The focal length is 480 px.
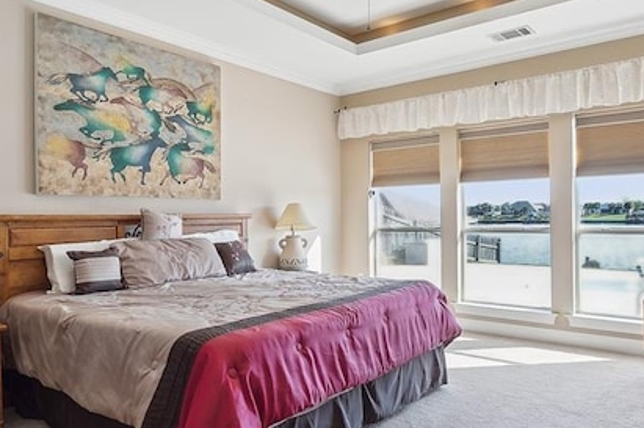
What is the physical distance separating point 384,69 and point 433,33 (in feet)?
3.60

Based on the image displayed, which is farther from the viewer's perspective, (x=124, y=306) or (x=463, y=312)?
(x=463, y=312)

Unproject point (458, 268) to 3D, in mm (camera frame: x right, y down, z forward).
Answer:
(1495, 598, 5271)

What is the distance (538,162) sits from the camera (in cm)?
478

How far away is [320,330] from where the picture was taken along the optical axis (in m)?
2.42

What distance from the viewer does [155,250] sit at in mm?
3581

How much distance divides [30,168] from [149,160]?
895 mm

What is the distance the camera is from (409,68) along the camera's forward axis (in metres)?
5.30

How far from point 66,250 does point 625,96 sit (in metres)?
4.64

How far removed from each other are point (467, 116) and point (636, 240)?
195 centimetres

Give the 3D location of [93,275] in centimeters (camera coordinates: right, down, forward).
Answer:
(-151, 40, 320)

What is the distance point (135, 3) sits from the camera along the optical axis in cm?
374

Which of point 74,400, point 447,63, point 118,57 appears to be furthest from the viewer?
point 447,63

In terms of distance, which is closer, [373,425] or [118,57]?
[373,425]

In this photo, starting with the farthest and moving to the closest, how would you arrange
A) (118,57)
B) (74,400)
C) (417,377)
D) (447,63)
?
(447,63) → (118,57) → (417,377) → (74,400)

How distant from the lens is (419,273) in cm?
573

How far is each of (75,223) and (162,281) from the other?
0.82 meters

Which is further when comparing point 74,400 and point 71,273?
point 71,273

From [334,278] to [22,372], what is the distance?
212 centimetres

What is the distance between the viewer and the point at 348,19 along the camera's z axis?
14.8 ft

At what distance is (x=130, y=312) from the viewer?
254 centimetres

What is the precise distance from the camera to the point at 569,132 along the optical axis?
453cm

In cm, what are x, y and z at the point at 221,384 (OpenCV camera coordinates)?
(-39, 67, 191)
